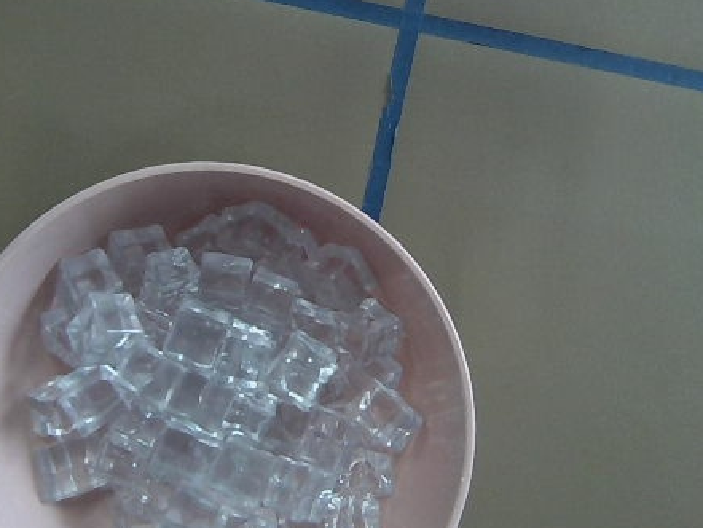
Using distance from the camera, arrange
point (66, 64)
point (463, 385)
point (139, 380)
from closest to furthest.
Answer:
1. point (463, 385)
2. point (139, 380)
3. point (66, 64)

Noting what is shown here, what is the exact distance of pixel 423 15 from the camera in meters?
0.372

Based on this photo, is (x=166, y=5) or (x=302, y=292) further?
(x=166, y=5)

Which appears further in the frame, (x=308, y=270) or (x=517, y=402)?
(x=517, y=402)

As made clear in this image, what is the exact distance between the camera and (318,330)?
324 mm

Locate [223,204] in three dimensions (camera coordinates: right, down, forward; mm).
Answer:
(-56, -26, 321)

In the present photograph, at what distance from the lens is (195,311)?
1.023 ft

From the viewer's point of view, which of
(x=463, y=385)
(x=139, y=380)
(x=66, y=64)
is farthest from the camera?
(x=66, y=64)

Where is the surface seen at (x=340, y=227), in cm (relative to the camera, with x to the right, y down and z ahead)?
(-0.5, -1.5, 30.1)

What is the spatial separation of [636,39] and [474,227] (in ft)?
0.419

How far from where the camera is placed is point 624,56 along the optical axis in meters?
0.375

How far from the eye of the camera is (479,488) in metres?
0.380

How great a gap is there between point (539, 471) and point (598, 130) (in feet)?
0.578

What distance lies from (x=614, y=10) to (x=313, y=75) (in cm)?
15.8

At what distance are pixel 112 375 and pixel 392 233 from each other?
151mm

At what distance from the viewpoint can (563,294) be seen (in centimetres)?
37.8

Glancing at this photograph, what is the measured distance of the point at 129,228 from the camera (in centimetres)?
32.2

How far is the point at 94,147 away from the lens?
368 millimetres

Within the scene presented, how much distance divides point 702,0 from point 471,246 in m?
0.174

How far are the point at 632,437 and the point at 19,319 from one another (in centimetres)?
29.8

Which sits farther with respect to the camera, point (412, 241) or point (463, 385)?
point (412, 241)

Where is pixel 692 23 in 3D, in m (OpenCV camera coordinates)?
(0.175, -0.124, 0.376)

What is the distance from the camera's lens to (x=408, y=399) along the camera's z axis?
0.336m
